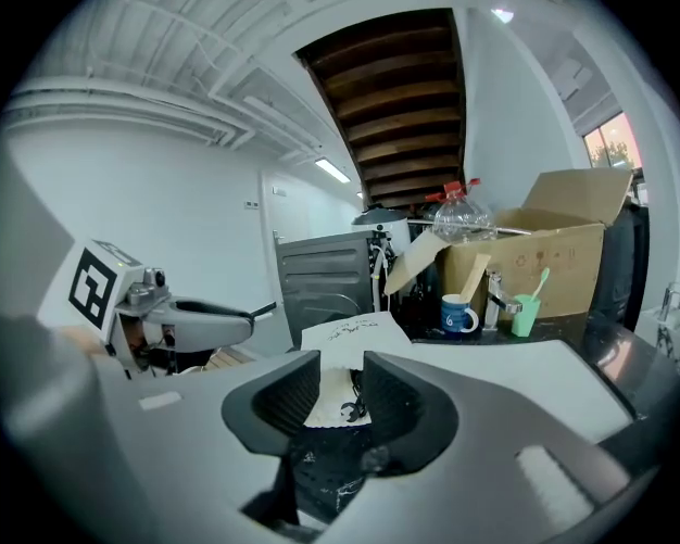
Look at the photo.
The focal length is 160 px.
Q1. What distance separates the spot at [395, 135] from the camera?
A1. 134 cm

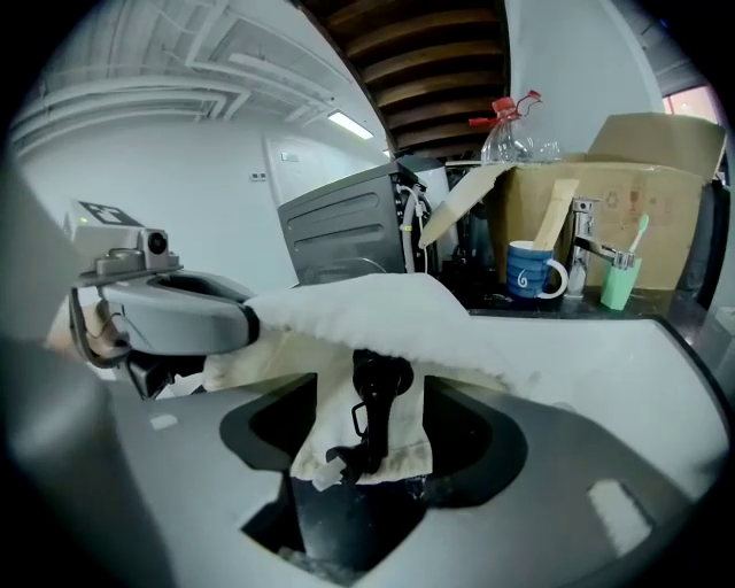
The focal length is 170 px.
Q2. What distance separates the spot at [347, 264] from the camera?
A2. 61 cm

